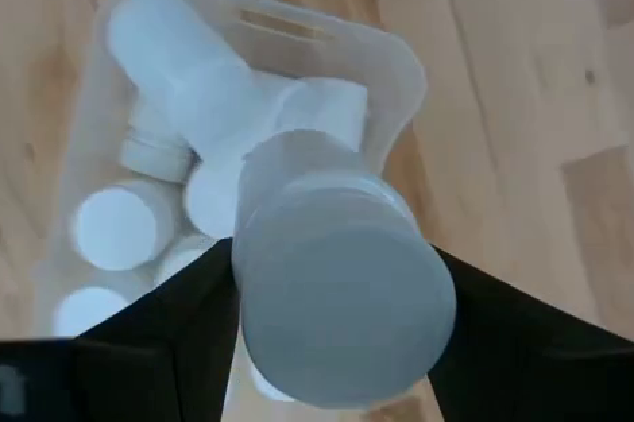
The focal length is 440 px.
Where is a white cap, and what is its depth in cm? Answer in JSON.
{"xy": [128, 215], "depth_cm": 18.6}
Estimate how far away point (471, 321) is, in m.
0.07
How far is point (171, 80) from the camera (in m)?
0.17
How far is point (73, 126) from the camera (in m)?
0.25
